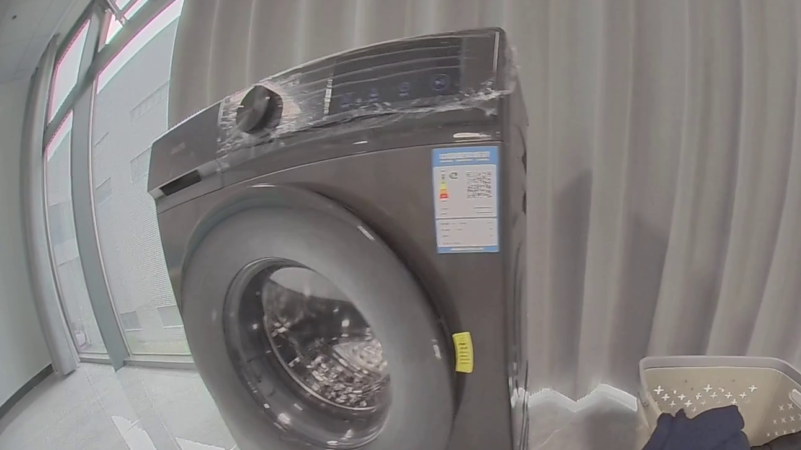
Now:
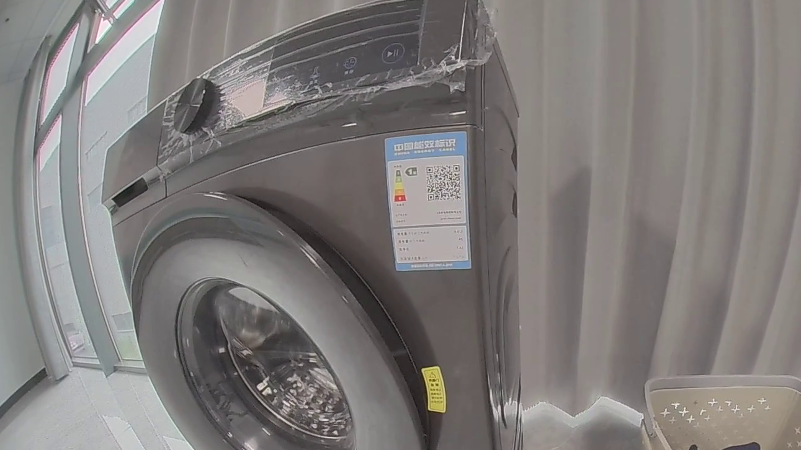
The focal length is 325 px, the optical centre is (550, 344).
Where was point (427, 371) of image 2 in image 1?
[458, 336]
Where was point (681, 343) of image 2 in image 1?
[675, 332]
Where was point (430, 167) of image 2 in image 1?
[468, 172]
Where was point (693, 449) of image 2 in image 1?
[680, 412]
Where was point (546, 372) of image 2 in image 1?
[549, 359]
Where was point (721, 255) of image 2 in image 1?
[712, 250]
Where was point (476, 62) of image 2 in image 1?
[506, 92]
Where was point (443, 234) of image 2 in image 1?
[478, 225]
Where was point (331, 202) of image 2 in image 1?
[385, 198]
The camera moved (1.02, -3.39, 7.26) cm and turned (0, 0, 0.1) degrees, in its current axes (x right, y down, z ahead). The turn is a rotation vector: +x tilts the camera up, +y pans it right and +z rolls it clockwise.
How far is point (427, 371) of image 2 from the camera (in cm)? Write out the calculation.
In image 1: (458, 336)
Lens distortion: small
Corrected for the turn = (458, 336) rotated by (0, 0, -0.1) degrees = (458, 336)
Disparity in y = 336 − 371 = -35 px
Pixels from centre = 336 − 344 = -8 px
Depth = (focal length × move down − pixels from centre × move ahead) / disparity = (325 × (-3.39) − (-8) × 7.26) / (-35) = (-1101.75 − (-58.08)) / (-35) = -1043.67 / (-35) = 29.8 cm
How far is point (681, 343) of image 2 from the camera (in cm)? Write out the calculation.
In image 1: (675, 332)
Lens distortion: small
Corrected for the turn = (675, 332) rotated by (0, 0, -0.1) degrees = (675, 332)
Disparity in y = 332 − 343 = -11 px
Pixels from centre = 332 − 344 = -12 px
Depth = (focal length × move down − pixels from centre × move ahead) / disparity = (325 × (-3.39) − (-12) × 7.26) / (-11) = (-1101.75 − (-87.12)) / (-11) = -1014.63 / (-11) = 92.2 cm
